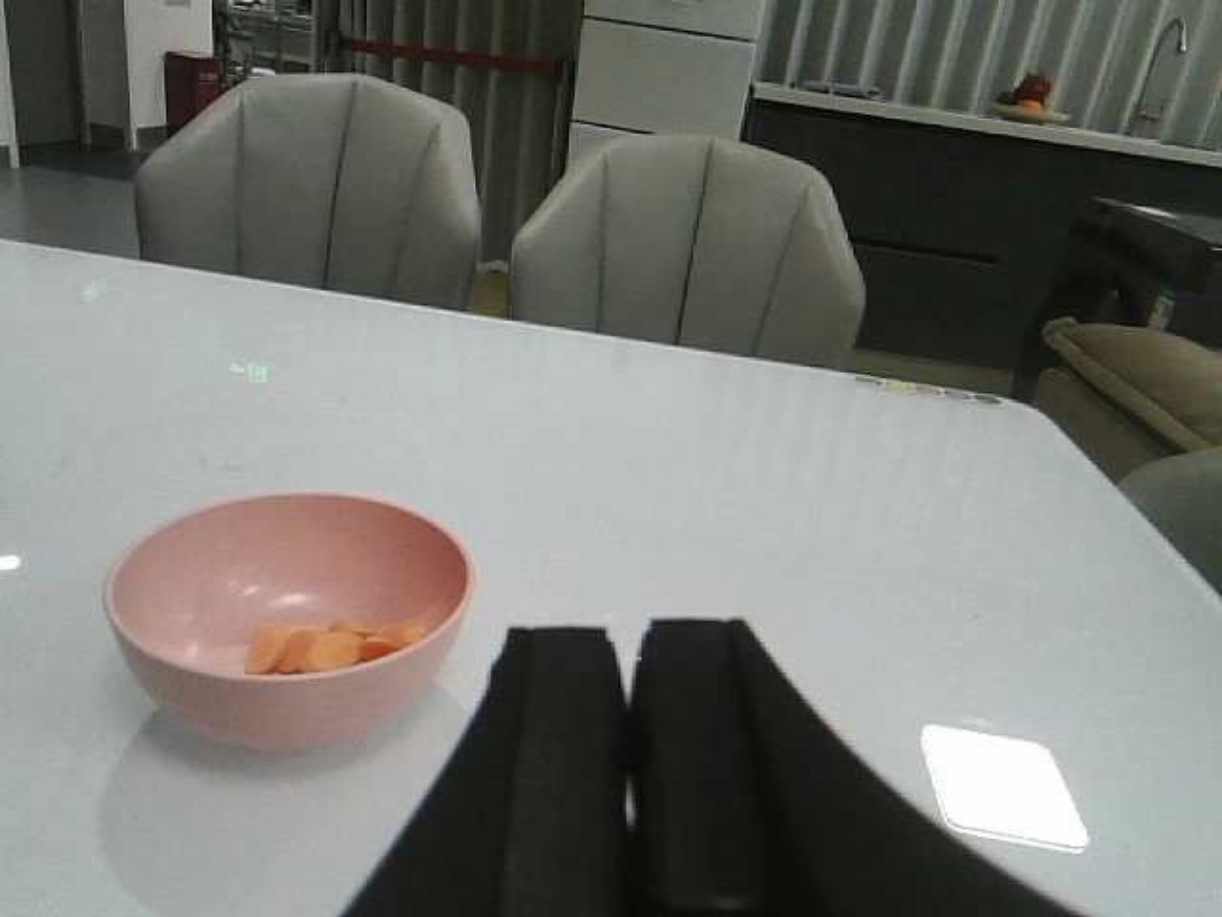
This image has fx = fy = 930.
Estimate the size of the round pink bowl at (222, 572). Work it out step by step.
True size ≈ 12.7 cm
Edges: (122, 653), (470, 583)
Apparent size = √((470 - 122)² + (653 - 583)²) = 355 px
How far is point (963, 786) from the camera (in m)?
0.392
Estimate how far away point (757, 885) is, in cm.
7.9
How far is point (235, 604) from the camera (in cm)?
39.9
